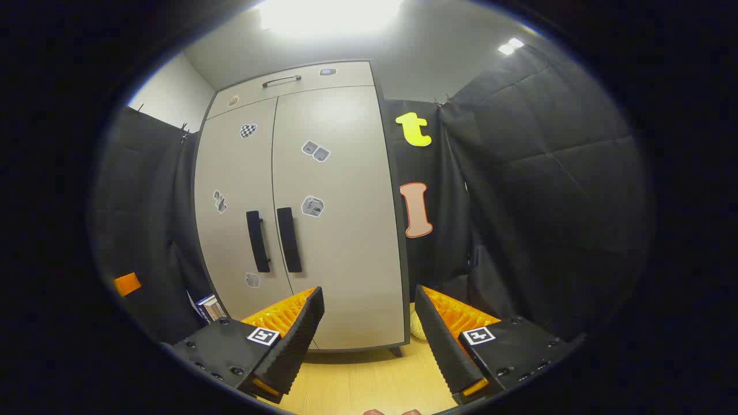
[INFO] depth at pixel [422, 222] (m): 0.897
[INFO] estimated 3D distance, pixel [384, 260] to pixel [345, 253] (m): 0.082
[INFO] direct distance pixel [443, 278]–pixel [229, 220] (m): 1.006
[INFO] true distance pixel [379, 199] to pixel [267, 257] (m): 0.282
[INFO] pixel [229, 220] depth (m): 0.337
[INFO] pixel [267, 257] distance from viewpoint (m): 0.349
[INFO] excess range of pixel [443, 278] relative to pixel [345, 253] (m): 0.545
